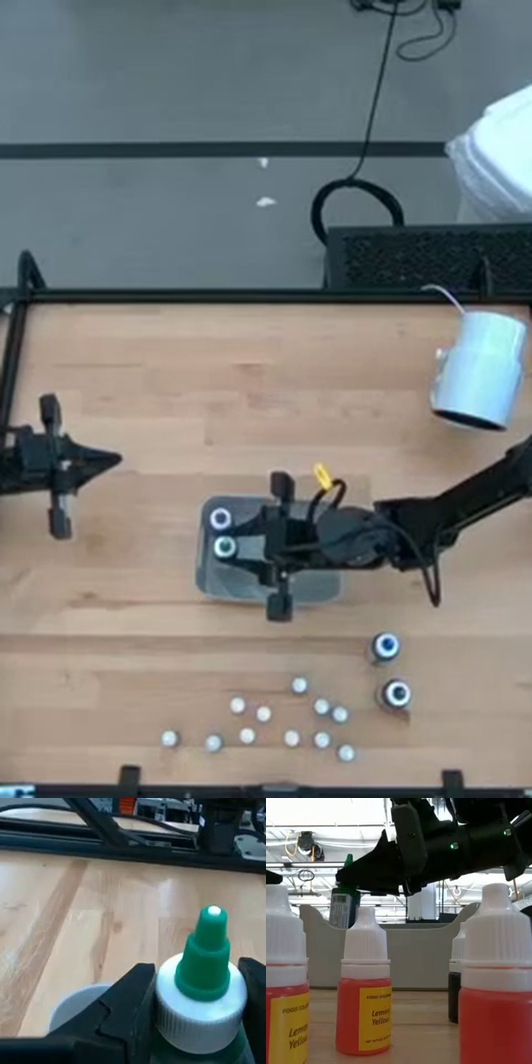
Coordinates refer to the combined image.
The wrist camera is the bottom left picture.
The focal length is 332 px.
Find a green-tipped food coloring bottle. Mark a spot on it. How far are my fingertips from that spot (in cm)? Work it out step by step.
Where the fingertips would meet: pixel (197, 970), depth ≈ 10.9 cm
Green-tipped food coloring bottle: pixel (203, 983), depth ≈ 8.7 cm
Forward = object depth − fingertip depth = 8.7 − 10.9 = -2.2 cm
Right of the fingertips ≈ -0.1 cm
Down from the fingertips ≈ 0.0 cm
Straight-line distance = √(forward² + right² + down²) = √((-2.2)² + (-0.1)² + 0.0²) = 2.2 cm
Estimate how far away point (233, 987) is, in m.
0.093
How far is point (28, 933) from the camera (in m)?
0.305
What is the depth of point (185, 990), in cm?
8.9
